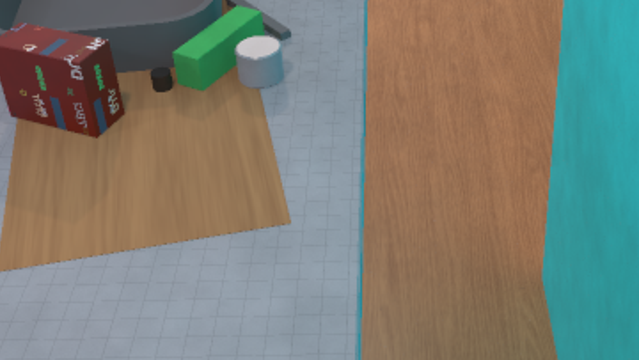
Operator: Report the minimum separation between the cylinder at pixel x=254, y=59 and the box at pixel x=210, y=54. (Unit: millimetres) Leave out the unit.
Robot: 13
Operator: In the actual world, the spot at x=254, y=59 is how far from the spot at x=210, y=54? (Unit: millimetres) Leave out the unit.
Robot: 44
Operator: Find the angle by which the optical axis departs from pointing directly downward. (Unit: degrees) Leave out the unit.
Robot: 53
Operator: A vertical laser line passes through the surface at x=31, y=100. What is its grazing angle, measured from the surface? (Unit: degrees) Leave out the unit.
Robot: 0
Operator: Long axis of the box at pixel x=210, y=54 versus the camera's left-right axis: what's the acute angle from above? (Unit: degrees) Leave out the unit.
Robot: 58
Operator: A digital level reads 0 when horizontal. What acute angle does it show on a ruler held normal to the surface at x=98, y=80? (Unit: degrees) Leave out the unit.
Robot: 0
